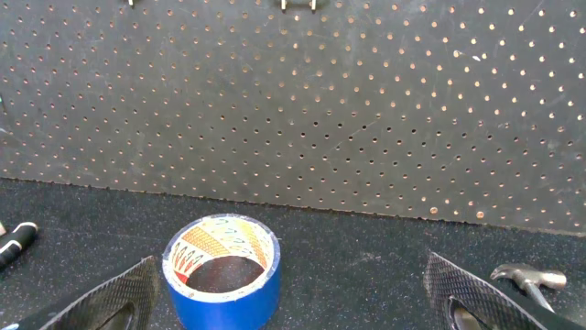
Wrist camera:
**Question:** Considering the blue tape roll near column 239, row 310 and the hammer near column 529, row 278, which is closer to the gripper's fingertip position?
**Answer:** the blue tape roll

**Question:** Say right or left: which way should the pegboard near column 381, row 106 move to be centred horizontally in this photo?
**Answer:** left

**Question:** In image coordinates, must the pegboard near column 381, row 106 move up or down to reach the hammer near column 529, row 278?
**Answer:** down

**Question:** If the blue tape roll near column 239, row 310 were pushed to the pegboard near column 381, row 106, would it move closer to the viewer or farther from the viewer?
**Answer:** farther

